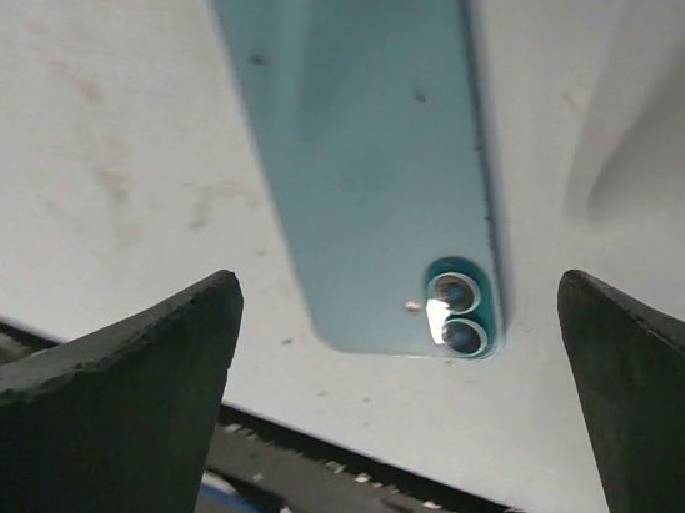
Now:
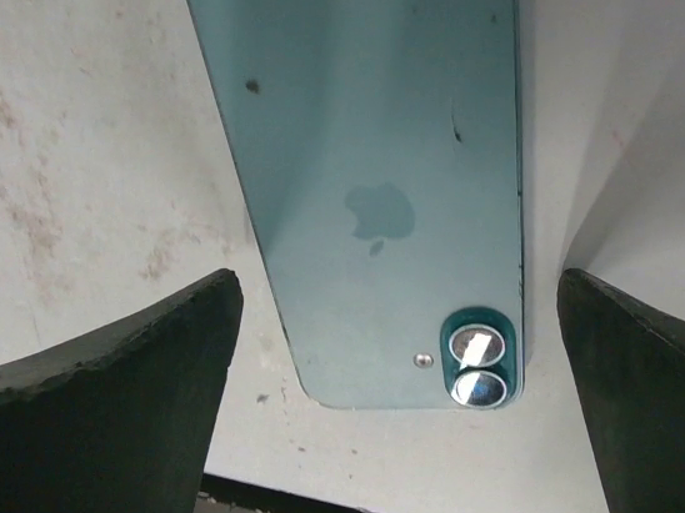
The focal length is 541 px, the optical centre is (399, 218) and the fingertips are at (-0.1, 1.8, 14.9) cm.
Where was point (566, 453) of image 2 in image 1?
[553, 415]
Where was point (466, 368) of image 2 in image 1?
[448, 316]
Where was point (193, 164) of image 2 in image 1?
[225, 129]
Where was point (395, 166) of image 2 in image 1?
[372, 126]
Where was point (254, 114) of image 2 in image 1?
[259, 83]
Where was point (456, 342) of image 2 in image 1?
[437, 290]
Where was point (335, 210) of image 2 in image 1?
[327, 168]
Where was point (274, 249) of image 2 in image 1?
[284, 203]
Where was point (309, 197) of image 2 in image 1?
[307, 156]
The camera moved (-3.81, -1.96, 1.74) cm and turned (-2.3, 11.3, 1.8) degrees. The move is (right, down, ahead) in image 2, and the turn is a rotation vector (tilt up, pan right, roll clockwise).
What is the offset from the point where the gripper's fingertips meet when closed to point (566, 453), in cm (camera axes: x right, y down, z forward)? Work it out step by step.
Match in image 1: (553, 415)
Lens distortion: small
Without the rotation = (553, 415) rotated by (2.3, -11.3, -1.8) degrees = (447, 381)
Shift in x = 447 − 566 = -119 px
Pixels from centre = 447 − 399 = 48 px
Depth = (focal length × move right − pixels from centre × move ahead) / shift = (541 × (-3.81) − 48 × 1.74) / (-119) = (-2061.21 − 83.52) / (-119) = -2144.73 / (-119) = 18.0 cm
Right of the camera = (x − centre x) × depth / focal length = (566 − 399) × 18.0 / 541 = 5.6 cm
Down from the camera = (y − centre y) × depth / focal length = (453 − 218) × 18.0 / 541 = 7.8 cm
Offset = (right, down, depth) − fingertips = (5.6, 7.8, 18.0) − (-0.1, 1.8, 14.9) = (5.7, 6.0, 3.1) cm
Between the fingers? no
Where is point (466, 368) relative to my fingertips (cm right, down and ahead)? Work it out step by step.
Match in image 1: (448, 316)
Lens distortion: small
Without the rotation = (448, 316) rotated by (2.3, -11.3, -1.8) degrees = (344, 294)
Shift in x = 344 − 466 = -122 px
Pixels from centre = 344 − 399 = -55 px
Depth = (focal length × move right − pixels from centre × move ahead) / shift = (541 × (-3.81) − (-55) × 1.74) / (-122) = (-2061.21 − (-95.7)) / (-122) = -1965.51 / (-122) = 16.1 cm
Right of the camera = (x − centre x) × depth / focal length = (466 − 399) × 16.1 / 541 = 2.0 cm
Down from the camera = (y − centre y) × depth / focal length = (368 − 218) × 16.1 / 541 = 4.5 cm
Offset = (right, down, depth) − fingertips = (2.0, 4.5, 16.1) − (-0.1, 1.8, 14.9) = (2.1, 2.7, 1.2) cm
Between the fingers? no
